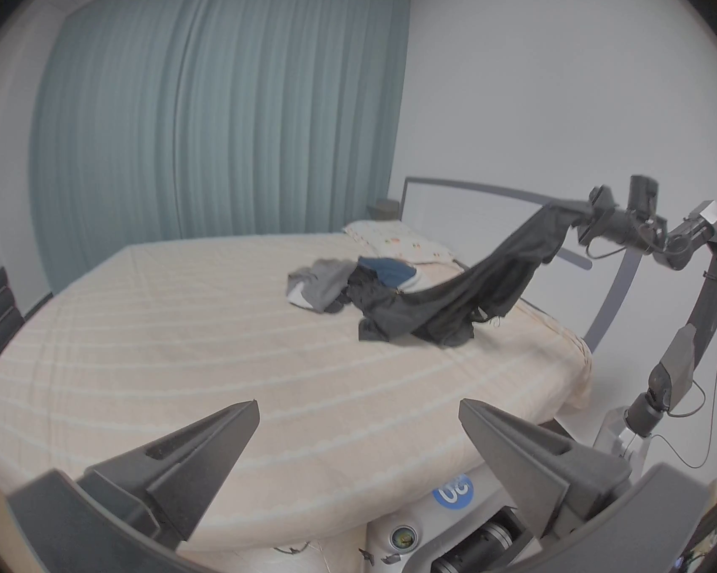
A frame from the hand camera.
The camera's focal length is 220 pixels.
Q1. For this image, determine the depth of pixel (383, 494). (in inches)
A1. 9 in

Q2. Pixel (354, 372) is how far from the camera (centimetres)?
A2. 43 cm

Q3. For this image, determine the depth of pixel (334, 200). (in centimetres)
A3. 176 cm

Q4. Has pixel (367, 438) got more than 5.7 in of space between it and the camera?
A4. yes

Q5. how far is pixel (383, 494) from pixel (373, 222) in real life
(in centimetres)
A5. 148 cm

